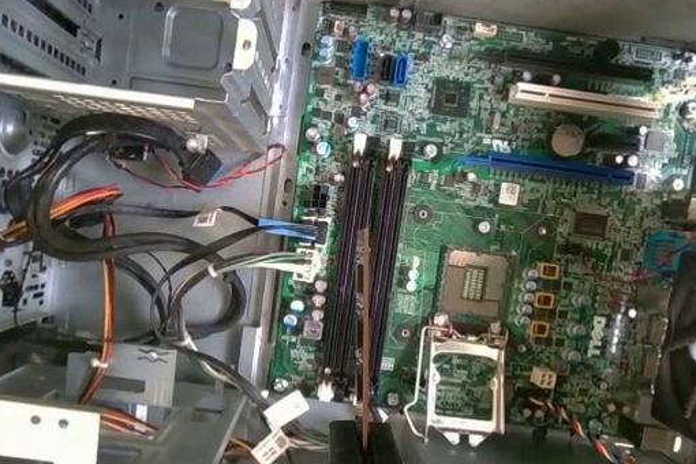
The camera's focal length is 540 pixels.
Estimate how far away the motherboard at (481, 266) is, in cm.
32.4
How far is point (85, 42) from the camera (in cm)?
31.1
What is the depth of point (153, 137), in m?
0.25
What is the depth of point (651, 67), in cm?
32.4
